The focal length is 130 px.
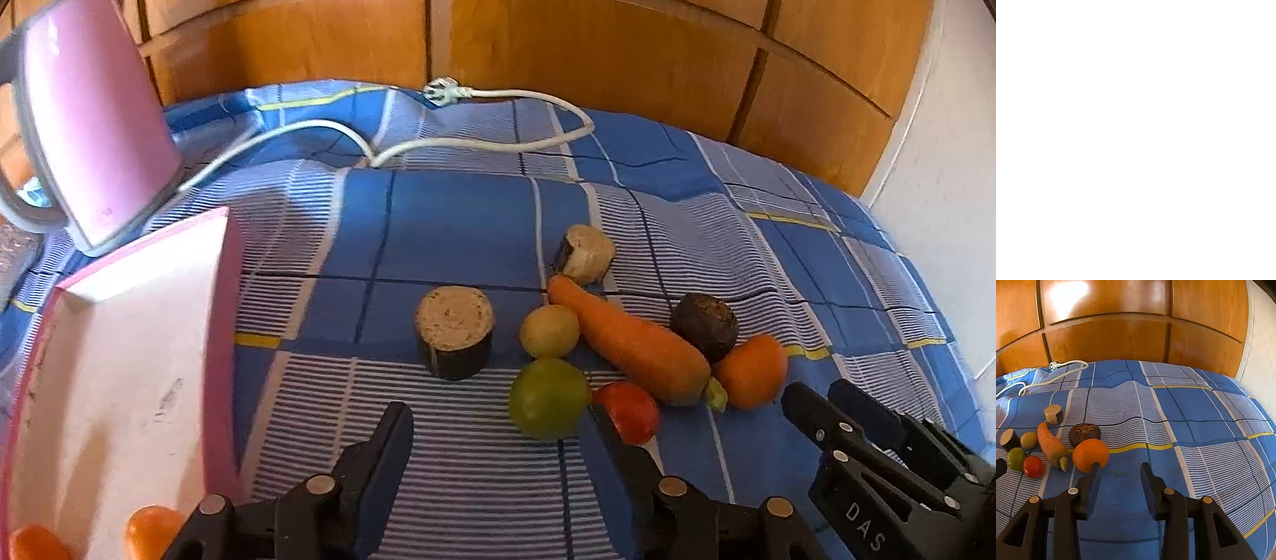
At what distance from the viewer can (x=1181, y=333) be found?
35.4cm

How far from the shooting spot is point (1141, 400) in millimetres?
230

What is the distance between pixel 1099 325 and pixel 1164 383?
262 millimetres

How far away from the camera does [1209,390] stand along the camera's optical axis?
11.92 inches

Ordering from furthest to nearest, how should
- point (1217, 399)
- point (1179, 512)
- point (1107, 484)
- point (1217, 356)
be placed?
point (1217, 356)
point (1217, 399)
point (1107, 484)
point (1179, 512)

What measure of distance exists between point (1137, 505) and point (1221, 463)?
0.430ft

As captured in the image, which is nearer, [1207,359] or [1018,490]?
[1018,490]

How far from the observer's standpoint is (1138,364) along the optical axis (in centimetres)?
35.4

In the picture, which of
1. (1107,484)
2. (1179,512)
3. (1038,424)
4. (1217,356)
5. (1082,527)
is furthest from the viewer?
(1217,356)

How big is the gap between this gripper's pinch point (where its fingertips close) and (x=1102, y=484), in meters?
0.032

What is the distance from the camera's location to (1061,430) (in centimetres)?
18.5

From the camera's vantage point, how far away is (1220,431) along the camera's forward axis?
20.2cm

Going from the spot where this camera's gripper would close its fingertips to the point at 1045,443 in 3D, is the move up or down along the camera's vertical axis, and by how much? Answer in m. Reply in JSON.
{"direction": "up", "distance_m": 0.018}

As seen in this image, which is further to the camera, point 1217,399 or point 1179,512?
point 1217,399

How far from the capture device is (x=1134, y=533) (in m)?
0.090

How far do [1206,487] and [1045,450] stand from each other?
20.3cm

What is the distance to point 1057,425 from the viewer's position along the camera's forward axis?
0.627 ft

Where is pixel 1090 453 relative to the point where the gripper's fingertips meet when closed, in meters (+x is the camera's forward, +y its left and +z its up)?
(0.000, 0.032, 0.013)

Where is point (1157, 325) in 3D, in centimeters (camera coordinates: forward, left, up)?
(33.5, -7.4, 29.5)

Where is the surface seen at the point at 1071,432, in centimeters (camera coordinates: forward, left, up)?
(16.0, 8.5, -1.6)

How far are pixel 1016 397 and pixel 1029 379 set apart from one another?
14.6 centimetres

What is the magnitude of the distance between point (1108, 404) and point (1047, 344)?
0.334 meters

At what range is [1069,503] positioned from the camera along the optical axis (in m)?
0.057

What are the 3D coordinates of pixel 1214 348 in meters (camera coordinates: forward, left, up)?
(0.391, -0.306, 0.279)

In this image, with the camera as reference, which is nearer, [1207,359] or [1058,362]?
[1058,362]

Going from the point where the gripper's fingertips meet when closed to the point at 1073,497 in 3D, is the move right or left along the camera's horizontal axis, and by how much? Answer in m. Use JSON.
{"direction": "left", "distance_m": 0.023}

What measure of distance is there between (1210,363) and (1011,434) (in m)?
0.627
